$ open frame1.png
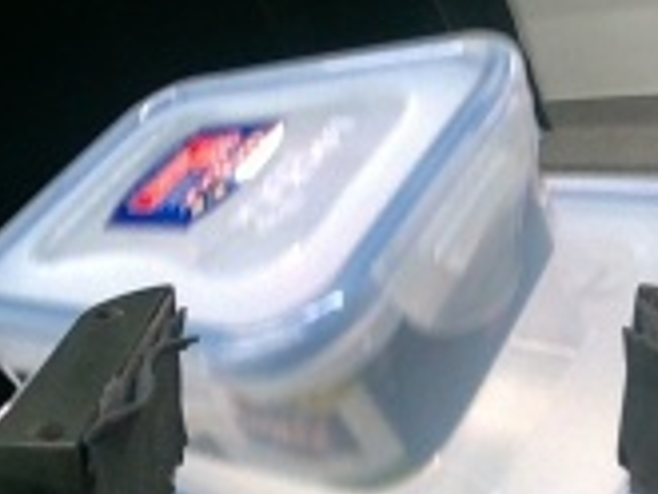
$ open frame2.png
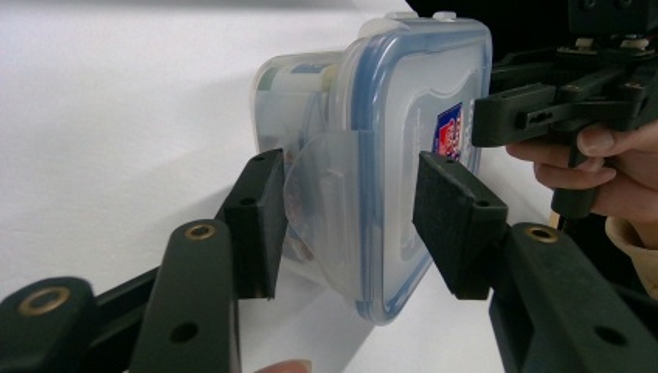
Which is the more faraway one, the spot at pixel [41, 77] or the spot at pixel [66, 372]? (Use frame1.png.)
The spot at pixel [41, 77] is farther.
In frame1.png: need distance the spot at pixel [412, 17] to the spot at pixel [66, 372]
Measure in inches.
Around 55.0 inches, point to point.
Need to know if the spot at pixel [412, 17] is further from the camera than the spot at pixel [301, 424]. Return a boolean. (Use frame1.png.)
true
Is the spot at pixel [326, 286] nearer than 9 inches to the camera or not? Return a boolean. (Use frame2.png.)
true
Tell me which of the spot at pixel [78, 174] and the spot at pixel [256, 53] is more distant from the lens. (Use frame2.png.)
The spot at pixel [256, 53], it's more distant.
